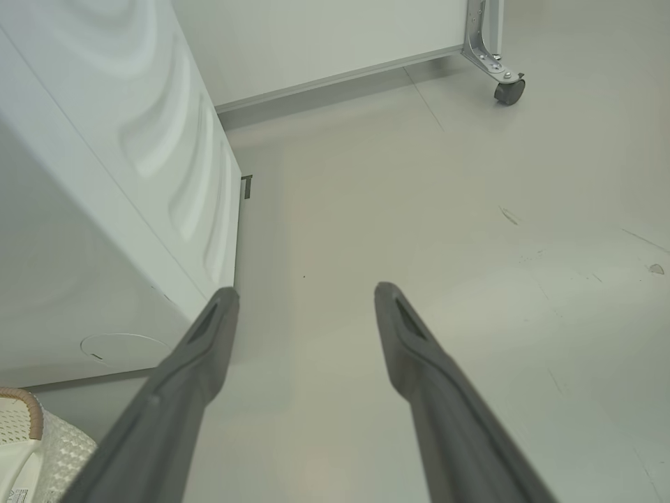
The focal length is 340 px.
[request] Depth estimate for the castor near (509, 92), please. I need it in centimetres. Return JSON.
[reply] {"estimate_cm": 76.2}
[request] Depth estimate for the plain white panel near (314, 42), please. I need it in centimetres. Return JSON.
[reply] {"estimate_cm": 76.3}
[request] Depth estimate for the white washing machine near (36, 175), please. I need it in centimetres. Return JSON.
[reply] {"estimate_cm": 22.0}
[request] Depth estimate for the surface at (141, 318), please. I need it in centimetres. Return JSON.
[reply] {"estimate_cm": 36.8}
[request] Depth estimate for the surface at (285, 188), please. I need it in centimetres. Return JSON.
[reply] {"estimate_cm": 71.5}
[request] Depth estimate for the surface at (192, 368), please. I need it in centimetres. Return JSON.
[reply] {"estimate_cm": 7.8}
